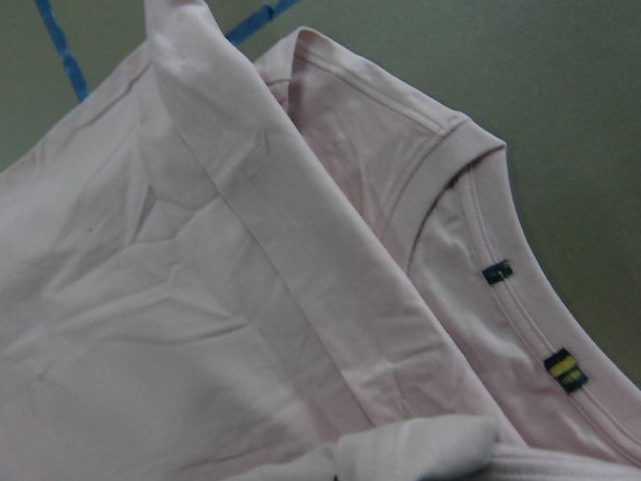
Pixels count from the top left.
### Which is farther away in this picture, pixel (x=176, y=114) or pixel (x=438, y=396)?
pixel (x=176, y=114)

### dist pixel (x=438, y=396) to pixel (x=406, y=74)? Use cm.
16 centimetres

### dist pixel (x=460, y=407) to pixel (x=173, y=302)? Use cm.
16 centimetres

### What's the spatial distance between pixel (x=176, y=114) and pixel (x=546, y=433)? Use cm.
25 centimetres

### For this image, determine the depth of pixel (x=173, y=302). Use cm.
27 centimetres

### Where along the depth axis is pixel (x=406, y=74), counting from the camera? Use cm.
24 centimetres

